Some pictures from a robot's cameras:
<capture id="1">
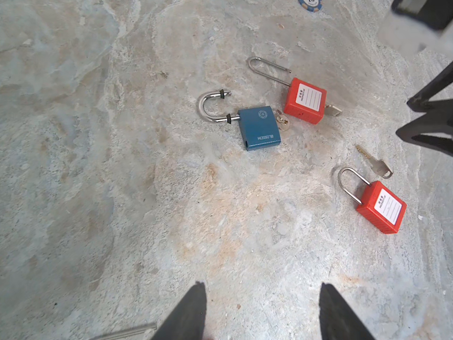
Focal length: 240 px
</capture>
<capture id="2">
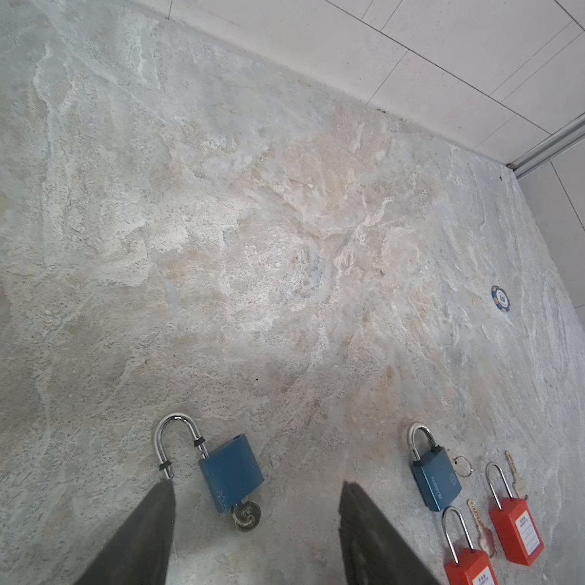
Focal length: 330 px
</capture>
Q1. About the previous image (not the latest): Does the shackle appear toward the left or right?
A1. right

